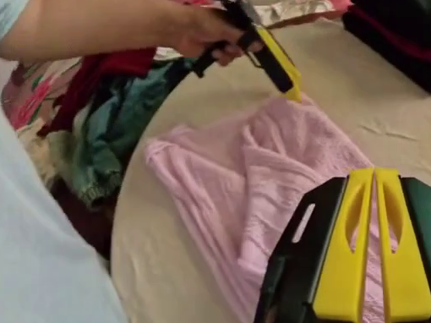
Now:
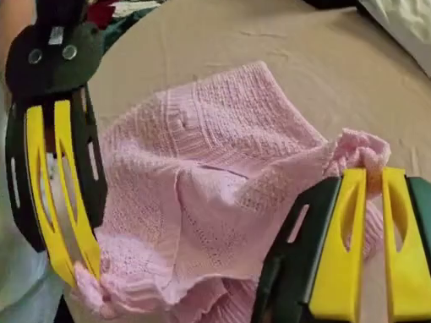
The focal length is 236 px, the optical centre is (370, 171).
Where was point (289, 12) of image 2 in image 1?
[401, 96]
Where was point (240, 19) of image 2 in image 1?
[349, 101]
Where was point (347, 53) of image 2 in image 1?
out of view
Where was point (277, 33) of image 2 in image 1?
[405, 133]
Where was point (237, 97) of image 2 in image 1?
hidden
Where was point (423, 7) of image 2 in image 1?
out of view
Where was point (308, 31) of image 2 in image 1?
out of view
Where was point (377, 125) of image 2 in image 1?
out of view
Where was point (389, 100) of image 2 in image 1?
out of view
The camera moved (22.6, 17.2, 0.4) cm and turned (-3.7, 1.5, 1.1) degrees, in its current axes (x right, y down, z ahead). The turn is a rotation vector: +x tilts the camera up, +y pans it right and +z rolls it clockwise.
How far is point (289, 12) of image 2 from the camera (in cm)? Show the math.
Match in image 1: (401, 96)
Lens distortion: too large to triangulate
Depth by eye: about 43.6 cm
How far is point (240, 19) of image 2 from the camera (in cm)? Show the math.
Match in image 1: (349, 101)
Lens distortion: too large to triangulate
Depth by eye: about 39.8 cm
